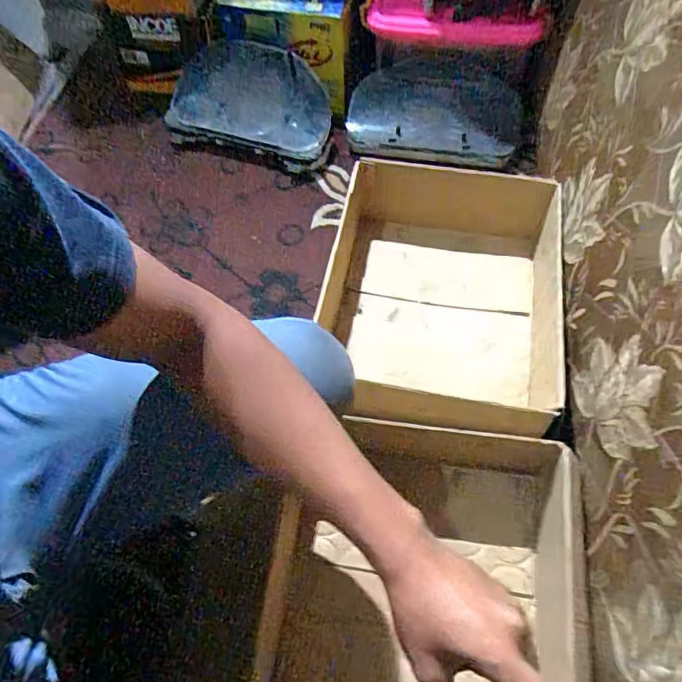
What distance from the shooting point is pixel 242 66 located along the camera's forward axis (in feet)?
3.462

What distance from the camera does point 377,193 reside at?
96.2 centimetres

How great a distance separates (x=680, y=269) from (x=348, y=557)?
0.545 metres

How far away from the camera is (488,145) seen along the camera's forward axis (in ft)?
3.303

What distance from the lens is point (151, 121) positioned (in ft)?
3.708

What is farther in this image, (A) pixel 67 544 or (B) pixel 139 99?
(B) pixel 139 99

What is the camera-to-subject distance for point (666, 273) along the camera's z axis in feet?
1.869

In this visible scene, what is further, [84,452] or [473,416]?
[473,416]

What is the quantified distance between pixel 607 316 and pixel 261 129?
0.806 meters

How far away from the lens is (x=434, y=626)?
1.127 ft

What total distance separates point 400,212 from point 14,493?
0.762 meters

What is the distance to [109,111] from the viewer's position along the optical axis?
1.176 m

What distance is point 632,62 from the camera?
683mm

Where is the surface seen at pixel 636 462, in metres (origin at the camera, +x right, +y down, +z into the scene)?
(0.339, 0.139, 0.584)

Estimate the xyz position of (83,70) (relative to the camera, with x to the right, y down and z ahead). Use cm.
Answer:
(-59.0, -61.9, 116.6)

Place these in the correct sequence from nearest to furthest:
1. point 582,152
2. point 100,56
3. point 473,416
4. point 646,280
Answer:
point 646,280 < point 473,416 < point 582,152 < point 100,56

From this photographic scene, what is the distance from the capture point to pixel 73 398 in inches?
18.45

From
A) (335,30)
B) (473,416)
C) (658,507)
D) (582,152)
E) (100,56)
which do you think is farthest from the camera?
(100,56)

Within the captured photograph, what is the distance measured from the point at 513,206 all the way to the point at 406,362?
0.331 meters

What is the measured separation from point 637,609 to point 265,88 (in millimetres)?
1080

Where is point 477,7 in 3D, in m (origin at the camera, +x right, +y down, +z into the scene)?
(0.286, -0.698, 1.067)

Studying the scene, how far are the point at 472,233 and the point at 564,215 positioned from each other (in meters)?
0.168

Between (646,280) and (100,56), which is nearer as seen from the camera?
(646,280)
